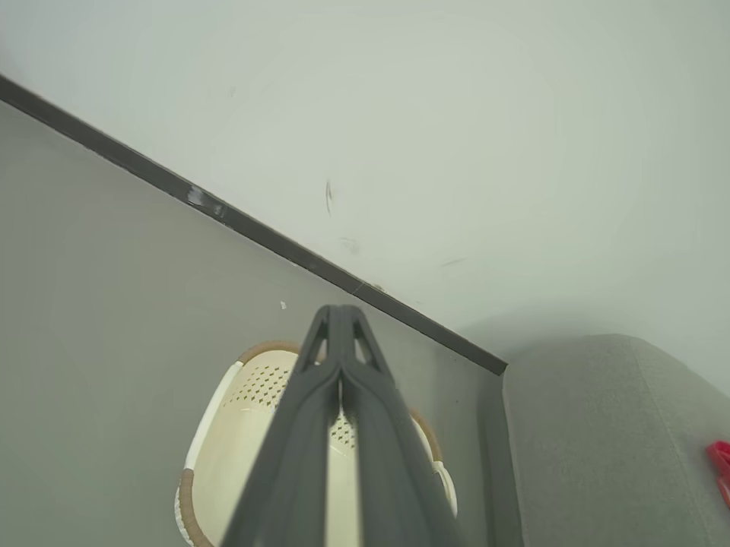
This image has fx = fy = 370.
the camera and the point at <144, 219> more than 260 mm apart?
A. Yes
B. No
A
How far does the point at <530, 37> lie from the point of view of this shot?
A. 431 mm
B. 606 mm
A
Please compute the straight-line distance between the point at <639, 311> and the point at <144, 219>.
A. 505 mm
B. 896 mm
B
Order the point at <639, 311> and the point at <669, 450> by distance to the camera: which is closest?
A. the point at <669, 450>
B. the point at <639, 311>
A
